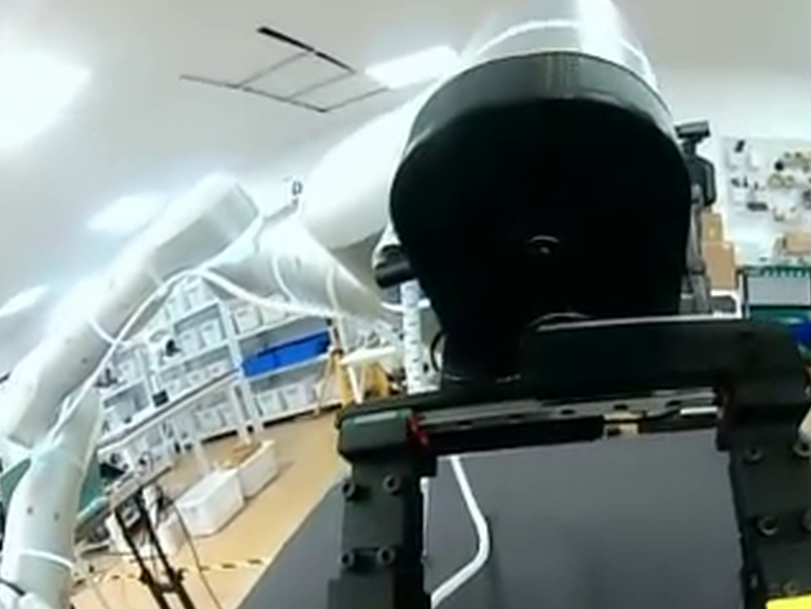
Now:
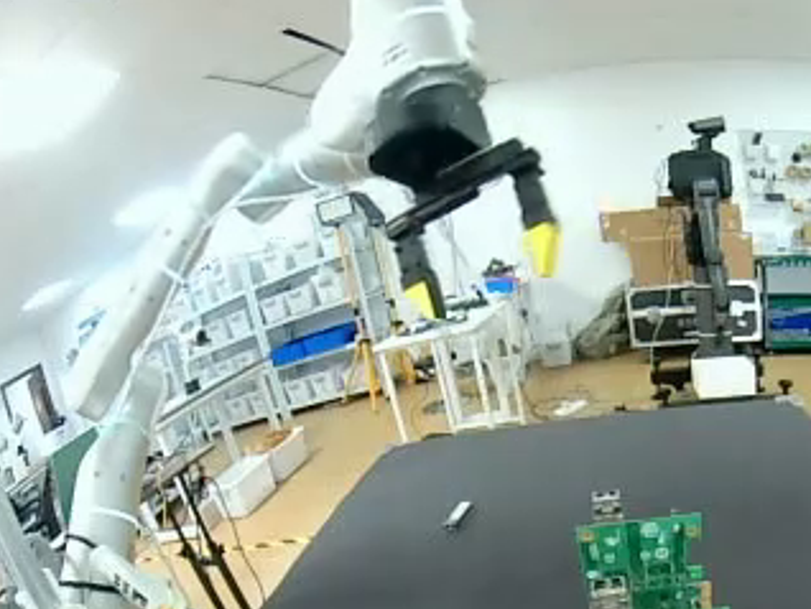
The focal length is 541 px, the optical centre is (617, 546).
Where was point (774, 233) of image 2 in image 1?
[756, 242]
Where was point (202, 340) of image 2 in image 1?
[172, 350]
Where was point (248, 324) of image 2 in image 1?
[220, 334]
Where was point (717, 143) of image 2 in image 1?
[702, 149]
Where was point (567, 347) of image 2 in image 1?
hidden
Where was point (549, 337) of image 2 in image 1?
hidden
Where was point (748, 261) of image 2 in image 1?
[730, 271]
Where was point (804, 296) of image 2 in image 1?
[787, 307]
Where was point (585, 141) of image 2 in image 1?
hidden
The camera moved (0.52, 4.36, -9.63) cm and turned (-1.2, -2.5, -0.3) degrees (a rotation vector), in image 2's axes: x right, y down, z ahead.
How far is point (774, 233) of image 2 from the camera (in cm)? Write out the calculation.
Same point in image 1: (756, 242)
Lens distortion: too large to triangulate
Depth: about 341.0 cm
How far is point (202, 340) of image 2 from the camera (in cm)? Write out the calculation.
Same point in image 1: (172, 350)
Lens distortion: too large to triangulate
Depth: about 269.1 cm
